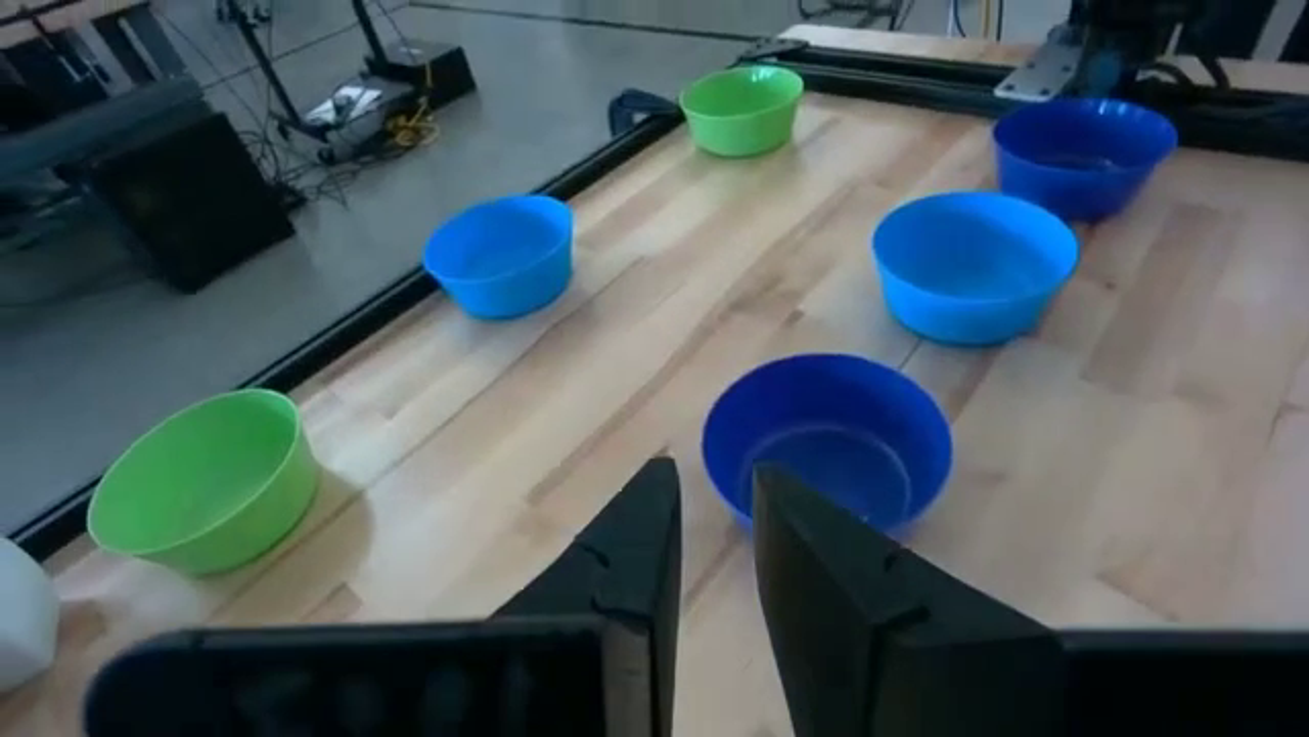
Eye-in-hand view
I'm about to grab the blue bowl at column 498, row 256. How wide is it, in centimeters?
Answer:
11.9
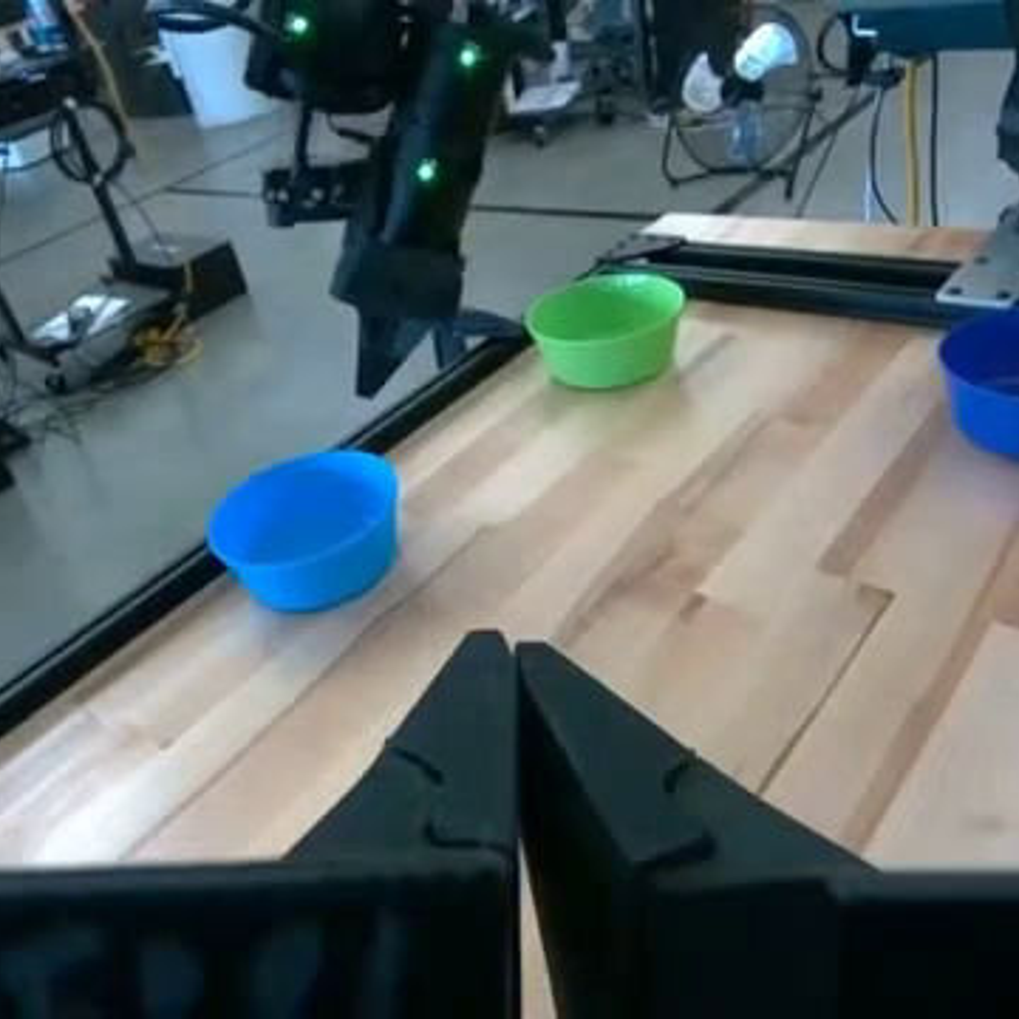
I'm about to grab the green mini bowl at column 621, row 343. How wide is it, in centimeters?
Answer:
11.1
